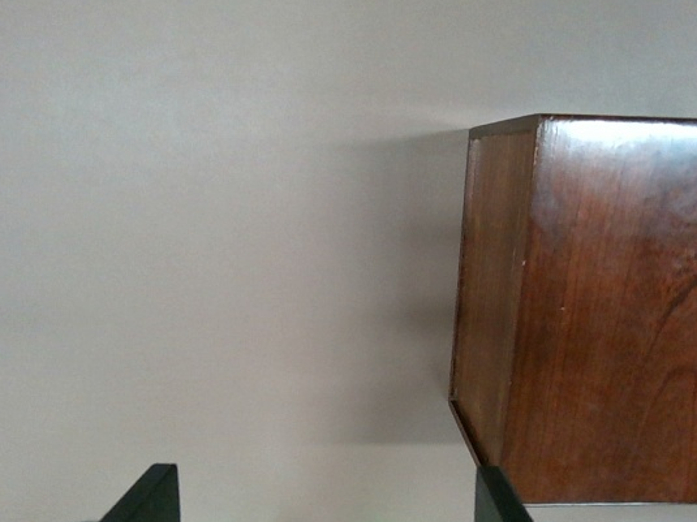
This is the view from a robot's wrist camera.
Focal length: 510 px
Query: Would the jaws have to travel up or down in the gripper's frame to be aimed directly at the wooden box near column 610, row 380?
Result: down
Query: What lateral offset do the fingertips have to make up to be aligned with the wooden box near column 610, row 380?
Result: right by 229 millimeters
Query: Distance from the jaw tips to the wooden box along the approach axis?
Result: 272 millimeters
